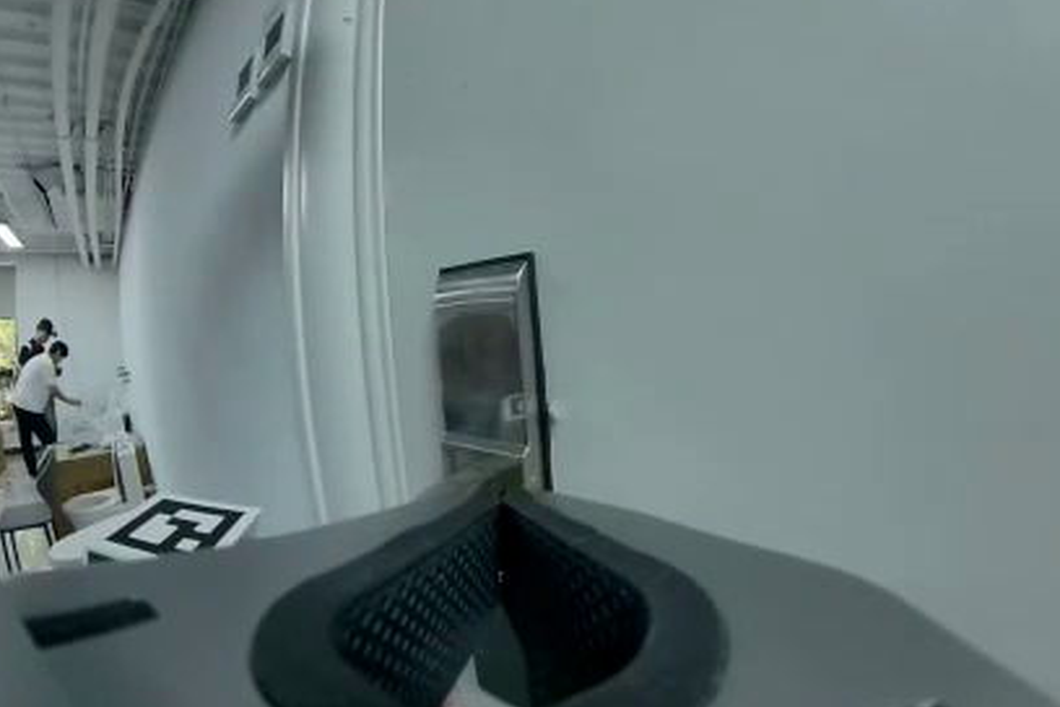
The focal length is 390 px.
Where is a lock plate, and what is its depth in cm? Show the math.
Position in the image: (492, 365)
Opposite edges: (482, 263), (496, 460)
Span in pixels = sqrt((496 - 482)**2 + (460 - 263)**2) = 197 px
True span ~ 11.2 cm
Depth = focal length * true span / span in pixels = 390 * 11.2 / 197 = 22.2 cm
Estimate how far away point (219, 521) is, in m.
0.155
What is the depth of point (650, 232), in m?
0.171
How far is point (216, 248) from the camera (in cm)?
57.4
